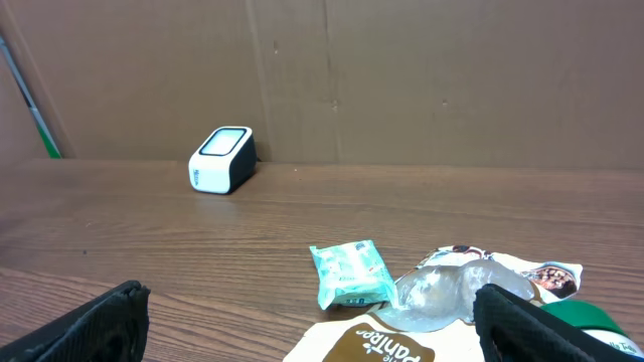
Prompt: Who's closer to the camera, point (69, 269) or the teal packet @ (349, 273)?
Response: Pretty sure it's the teal packet @ (349, 273).

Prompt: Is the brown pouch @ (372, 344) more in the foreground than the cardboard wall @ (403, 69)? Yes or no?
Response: Yes

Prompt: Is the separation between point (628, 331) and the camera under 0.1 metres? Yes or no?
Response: No

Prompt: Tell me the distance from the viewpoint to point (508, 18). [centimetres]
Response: Depth: 48.0 centimetres.

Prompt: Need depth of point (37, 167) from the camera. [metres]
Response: Looks like 0.839 metres.

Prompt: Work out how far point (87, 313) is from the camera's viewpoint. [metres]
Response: Roughly 0.072 metres.

